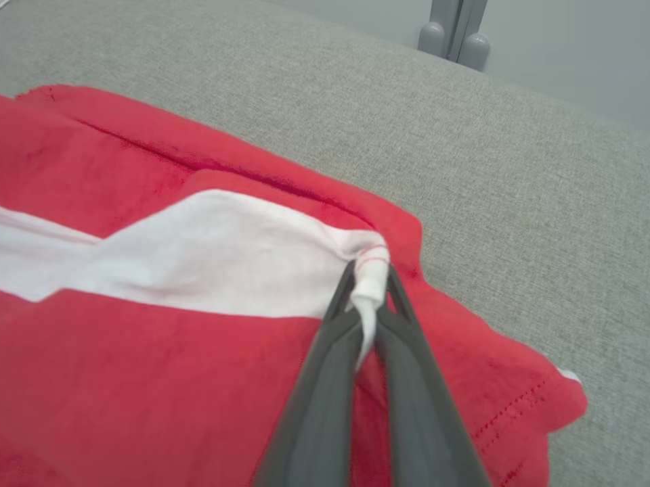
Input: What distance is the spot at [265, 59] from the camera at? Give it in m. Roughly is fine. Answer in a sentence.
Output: Looking through the camera, the spot at [265, 59] is about 0.25 meters away.
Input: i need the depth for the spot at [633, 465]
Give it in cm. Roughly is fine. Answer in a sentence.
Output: The estimated depth of the spot at [633, 465] from the camera is 12 centimeters.
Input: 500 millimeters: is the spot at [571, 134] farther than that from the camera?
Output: no
